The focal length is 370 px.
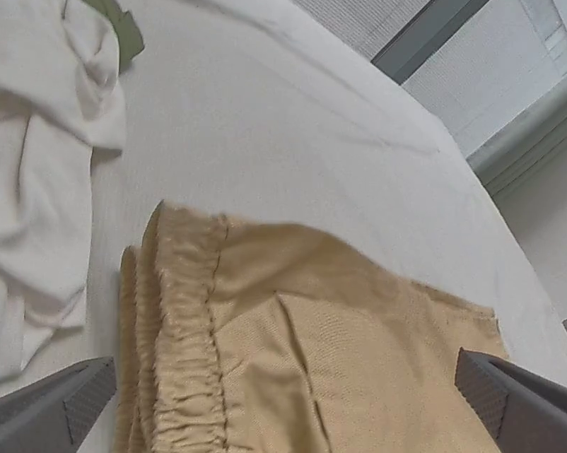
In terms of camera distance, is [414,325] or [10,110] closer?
[10,110]

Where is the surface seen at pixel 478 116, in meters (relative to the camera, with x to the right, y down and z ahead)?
(0.912, -0.493, 1.527)

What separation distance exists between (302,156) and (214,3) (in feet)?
0.940

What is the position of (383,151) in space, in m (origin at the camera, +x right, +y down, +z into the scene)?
(0.171, -0.125, 0.600)

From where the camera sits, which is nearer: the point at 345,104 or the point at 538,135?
the point at 345,104

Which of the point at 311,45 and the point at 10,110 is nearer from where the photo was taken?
the point at 10,110

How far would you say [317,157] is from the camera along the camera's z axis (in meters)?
0.414

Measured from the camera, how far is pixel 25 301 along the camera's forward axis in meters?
0.132

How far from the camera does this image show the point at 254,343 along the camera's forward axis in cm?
16.0

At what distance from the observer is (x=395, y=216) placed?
1.539 ft

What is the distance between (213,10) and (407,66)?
1.054 m

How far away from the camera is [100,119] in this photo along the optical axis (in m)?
0.202

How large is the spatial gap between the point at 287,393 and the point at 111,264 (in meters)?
0.109

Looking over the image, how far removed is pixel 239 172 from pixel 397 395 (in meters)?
0.204

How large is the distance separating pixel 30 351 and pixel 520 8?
5.590 feet

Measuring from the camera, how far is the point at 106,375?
0.090 m

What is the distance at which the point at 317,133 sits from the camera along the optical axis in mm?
451

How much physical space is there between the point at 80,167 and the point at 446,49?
1465mm

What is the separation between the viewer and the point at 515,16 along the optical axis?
1.154m

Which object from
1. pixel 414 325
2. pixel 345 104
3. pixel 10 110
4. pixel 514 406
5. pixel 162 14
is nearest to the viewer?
pixel 514 406

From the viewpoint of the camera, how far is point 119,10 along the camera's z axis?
9.99 inches

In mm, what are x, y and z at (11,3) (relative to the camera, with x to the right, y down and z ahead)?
(-151, -118, 147)

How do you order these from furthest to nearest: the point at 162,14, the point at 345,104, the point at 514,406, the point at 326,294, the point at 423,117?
the point at 423,117, the point at 345,104, the point at 162,14, the point at 326,294, the point at 514,406
